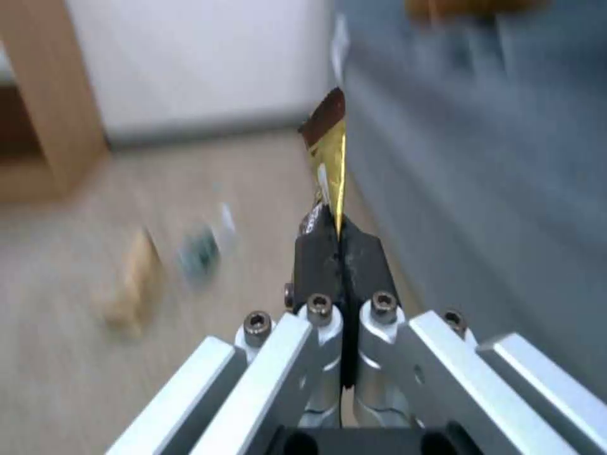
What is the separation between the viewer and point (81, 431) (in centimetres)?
46.6

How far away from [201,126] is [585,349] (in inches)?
45.47

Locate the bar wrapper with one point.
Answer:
(329, 151)

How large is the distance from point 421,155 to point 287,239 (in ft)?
1.38

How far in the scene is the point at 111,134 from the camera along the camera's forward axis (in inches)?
43.78

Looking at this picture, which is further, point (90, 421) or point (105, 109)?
point (105, 109)

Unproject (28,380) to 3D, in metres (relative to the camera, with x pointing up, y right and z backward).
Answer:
(-0.197, -0.475, -0.533)

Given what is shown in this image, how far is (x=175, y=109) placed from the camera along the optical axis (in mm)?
1120

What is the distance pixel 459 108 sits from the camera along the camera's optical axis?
41.1cm

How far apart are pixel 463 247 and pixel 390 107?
0.972ft

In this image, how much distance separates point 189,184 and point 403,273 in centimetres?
72.6

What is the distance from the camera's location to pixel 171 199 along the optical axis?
3.171ft

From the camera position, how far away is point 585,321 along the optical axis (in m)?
0.23

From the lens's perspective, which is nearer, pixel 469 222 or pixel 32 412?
pixel 469 222

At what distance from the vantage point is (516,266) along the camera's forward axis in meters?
0.29

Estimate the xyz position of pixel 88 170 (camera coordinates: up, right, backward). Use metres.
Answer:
(0.136, -0.678, -0.970)

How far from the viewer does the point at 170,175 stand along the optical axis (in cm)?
104.5

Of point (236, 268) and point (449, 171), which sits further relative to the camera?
point (236, 268)
